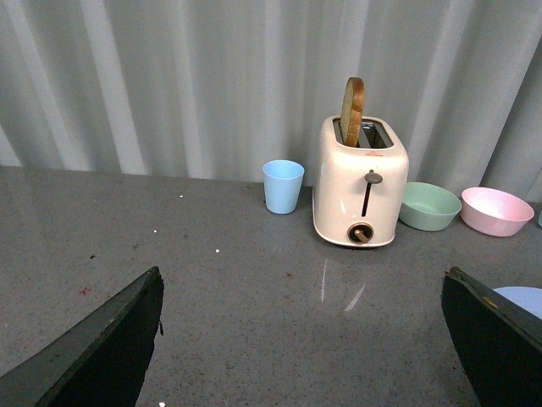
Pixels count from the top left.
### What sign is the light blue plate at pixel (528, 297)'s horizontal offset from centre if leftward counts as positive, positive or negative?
Negative

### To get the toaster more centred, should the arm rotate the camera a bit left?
No

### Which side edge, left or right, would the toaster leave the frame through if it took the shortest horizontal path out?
Right

